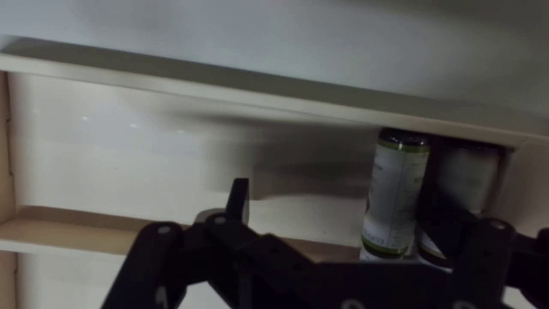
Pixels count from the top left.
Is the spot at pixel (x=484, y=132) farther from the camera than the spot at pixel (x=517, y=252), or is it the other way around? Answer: the spot at pixel (x=484, y=132)
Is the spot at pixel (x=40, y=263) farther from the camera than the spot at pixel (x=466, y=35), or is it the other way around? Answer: the spot at pixel (x=40, y=263)
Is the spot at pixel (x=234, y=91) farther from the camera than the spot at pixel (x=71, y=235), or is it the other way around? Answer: the spot at pixel (x=71, y=235)
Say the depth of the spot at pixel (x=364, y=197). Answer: about 17.5 cm
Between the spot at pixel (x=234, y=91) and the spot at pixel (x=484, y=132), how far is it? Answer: about 11.2 cm
